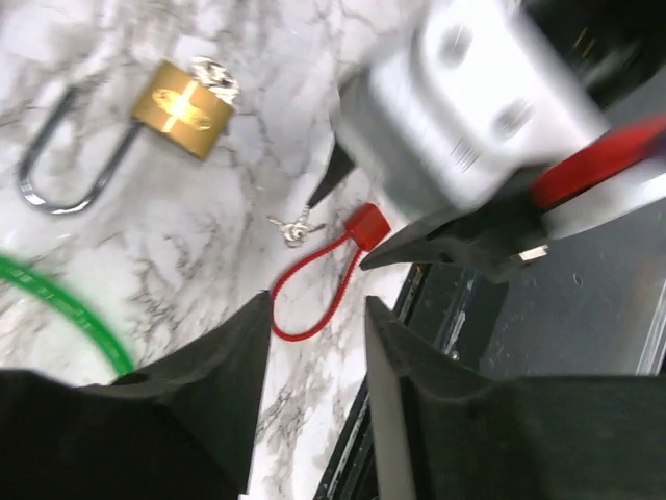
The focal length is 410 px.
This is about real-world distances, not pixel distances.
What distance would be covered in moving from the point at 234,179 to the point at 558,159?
0.857 feet

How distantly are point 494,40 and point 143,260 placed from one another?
0.892 ft

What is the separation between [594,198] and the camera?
0.276 feet

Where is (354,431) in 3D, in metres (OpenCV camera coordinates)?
(0.004, 0.035, 0.080)

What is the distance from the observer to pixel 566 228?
0.10 metres

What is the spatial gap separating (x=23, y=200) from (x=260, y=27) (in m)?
0.21

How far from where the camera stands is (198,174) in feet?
1.00

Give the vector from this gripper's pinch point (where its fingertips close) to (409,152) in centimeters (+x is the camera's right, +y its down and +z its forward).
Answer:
(2.2, -4.1, -6.1)

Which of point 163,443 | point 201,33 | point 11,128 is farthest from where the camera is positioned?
point 201,33

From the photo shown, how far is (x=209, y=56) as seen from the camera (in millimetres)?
300

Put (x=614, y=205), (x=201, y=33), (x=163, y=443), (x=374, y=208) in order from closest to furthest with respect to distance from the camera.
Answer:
1. (x=163, y=443)
2. (x=614, y=205)
3. (x=201, y=33)
4. (x=374, y=208)

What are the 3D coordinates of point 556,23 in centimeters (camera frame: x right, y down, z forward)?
(8.0, -8.4, 14.5)

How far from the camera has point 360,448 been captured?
0.07 metres

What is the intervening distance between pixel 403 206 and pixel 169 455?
0.256 ft

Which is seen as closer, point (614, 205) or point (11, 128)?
point (614, 205)

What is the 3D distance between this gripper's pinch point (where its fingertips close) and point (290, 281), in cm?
20.3

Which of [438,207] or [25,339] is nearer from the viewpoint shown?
[438,207]

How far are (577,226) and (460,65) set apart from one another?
0.148ft

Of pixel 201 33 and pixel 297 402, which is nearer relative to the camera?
pixel 201 33

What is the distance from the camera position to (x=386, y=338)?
0.10m

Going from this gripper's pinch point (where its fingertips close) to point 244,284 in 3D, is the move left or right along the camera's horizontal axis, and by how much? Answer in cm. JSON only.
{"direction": "left", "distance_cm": 6.8}

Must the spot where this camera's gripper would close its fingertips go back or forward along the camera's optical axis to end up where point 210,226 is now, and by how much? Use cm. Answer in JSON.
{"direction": "forward", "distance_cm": 16.3}

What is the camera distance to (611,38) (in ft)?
0.46

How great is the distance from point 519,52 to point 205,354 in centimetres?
9.7

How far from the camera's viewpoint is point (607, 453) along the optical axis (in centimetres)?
3.1

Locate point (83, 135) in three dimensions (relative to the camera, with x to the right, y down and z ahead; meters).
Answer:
(-0.166, -0.078, 0.266)

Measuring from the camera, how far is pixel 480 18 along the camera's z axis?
8.6 centimetres
